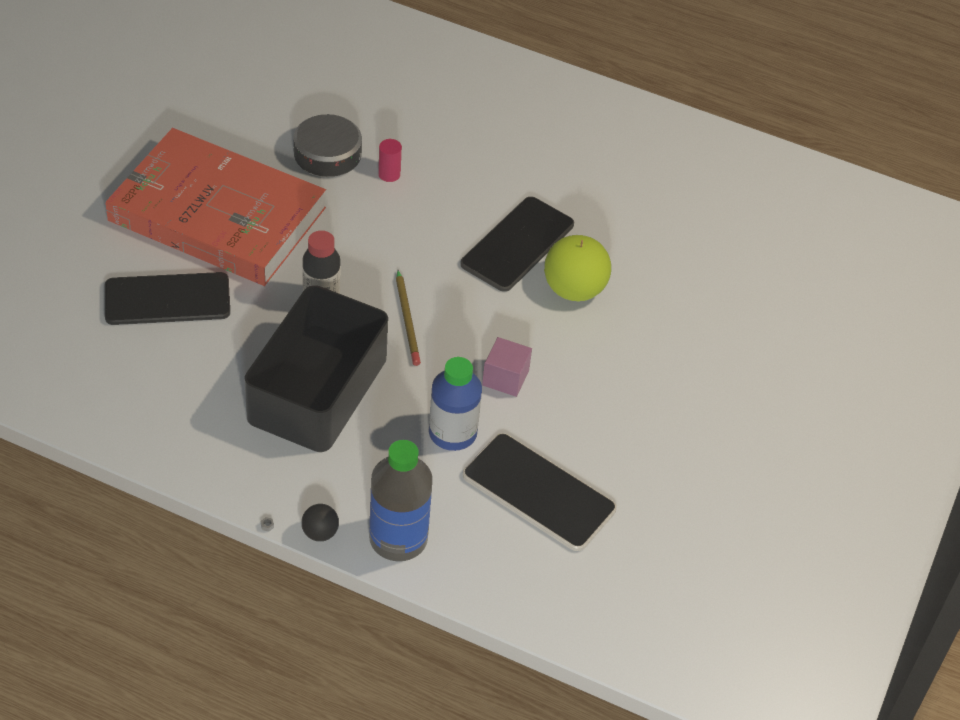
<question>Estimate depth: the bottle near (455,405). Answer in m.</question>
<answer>1.95</answer>
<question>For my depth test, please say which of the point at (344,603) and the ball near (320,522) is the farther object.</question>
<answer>point at (344,603)</answer>
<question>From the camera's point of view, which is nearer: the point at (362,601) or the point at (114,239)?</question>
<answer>point at (114,239)</answer>
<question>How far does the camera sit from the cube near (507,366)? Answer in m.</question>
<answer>2.04</answer>
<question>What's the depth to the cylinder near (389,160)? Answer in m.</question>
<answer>2.24</answer>
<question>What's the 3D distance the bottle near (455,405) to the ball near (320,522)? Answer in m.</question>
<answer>0.19</answer>
